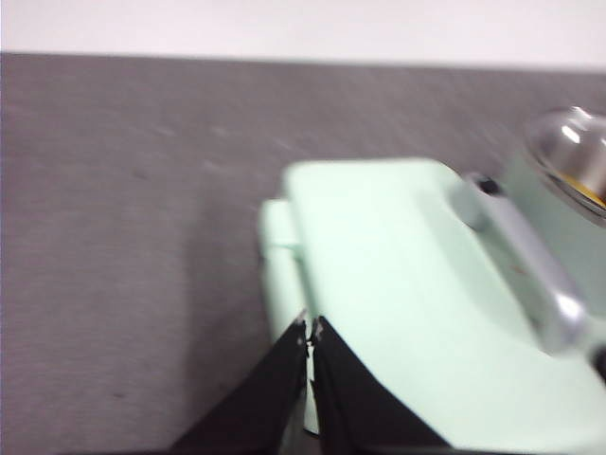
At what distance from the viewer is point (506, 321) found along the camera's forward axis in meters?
0.285

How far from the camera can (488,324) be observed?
28.1 cm

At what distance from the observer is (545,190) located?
0.325 meters

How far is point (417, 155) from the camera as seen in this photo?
1.874ft

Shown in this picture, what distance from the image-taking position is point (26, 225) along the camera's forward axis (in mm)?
402

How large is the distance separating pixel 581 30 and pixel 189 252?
2.696 ft

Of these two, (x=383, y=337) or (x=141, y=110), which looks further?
(x=141, y=110)

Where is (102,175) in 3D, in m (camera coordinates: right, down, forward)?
(-0.222, -0.056, 0.462)

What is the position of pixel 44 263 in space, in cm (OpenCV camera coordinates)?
(-23.0, 3.1, 37.5)

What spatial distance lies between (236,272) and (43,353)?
15.9 centimetres

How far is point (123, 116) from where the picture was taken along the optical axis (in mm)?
543

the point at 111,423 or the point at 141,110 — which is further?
the point at 141,110

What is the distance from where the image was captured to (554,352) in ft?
0.883

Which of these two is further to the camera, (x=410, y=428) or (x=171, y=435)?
(x=171, y=435)

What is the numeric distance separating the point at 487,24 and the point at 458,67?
0.265 feet

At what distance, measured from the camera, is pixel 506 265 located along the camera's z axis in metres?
0.310

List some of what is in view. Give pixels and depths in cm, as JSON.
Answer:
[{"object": "flat cover", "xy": [398, 284], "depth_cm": 29.4}]

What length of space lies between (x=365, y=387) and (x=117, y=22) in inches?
27.00
